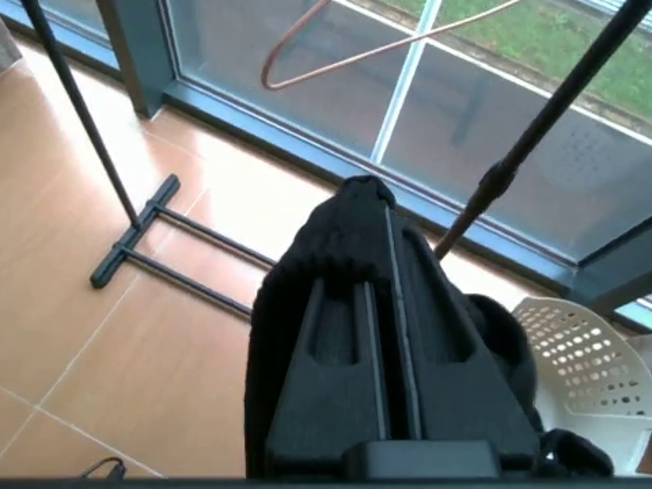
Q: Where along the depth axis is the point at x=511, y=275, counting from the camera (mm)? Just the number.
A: 1363
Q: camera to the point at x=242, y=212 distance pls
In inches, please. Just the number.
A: 51.7
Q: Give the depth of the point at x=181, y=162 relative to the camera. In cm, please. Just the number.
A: 135.5
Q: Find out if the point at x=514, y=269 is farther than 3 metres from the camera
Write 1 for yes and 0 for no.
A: 0
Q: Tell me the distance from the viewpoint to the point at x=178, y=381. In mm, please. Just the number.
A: 1096
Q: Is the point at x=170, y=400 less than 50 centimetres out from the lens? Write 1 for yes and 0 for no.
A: 0
